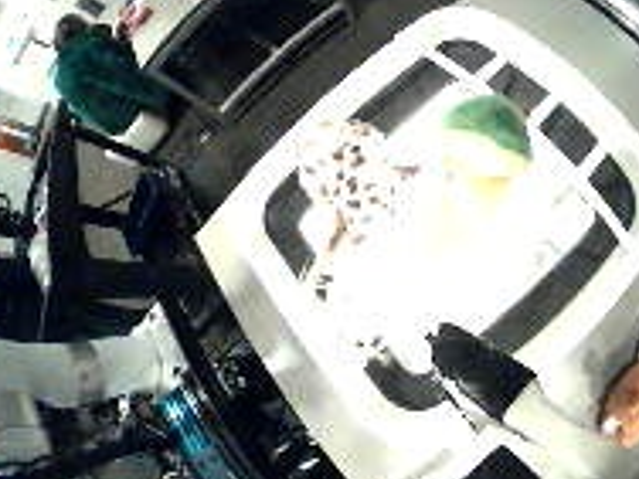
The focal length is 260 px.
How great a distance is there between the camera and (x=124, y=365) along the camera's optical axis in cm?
32.8

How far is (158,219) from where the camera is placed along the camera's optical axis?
1.15m

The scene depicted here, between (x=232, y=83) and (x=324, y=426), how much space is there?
185.8 centimetres

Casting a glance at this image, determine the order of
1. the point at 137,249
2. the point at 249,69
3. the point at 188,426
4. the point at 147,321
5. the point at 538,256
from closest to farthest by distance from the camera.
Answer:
the point at 538,256, the point at 188,426, the point at 147,321, the point at 137,249, the point at 249,69

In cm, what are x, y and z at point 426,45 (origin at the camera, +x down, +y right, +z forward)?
(-21.3, 11.4, 22.4)

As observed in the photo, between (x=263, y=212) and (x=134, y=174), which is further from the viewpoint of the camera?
(x=134, y=174)

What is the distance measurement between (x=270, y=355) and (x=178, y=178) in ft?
3.63

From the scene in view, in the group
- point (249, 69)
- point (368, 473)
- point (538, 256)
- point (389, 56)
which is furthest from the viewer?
point (249, 69)

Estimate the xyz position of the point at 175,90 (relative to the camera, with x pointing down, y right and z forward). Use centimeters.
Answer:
(-69.8, -67.1, 99.1)

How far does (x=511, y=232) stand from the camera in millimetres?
207

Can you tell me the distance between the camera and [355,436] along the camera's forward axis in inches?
12.09

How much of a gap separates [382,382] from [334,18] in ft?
6.16

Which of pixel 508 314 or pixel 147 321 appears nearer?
pixel 508 314

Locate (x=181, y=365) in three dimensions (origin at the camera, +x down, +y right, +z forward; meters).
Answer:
(0.209, -0.234, 0.370)

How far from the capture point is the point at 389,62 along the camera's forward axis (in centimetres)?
23.5

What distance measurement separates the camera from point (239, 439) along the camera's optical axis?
1.084 ft

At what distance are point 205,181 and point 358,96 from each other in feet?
4.52

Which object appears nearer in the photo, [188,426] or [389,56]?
[389,56]

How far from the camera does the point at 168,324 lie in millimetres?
396

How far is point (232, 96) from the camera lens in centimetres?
122.6

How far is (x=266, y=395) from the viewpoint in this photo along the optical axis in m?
0.73

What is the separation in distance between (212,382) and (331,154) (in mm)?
408

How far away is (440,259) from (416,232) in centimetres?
3.2
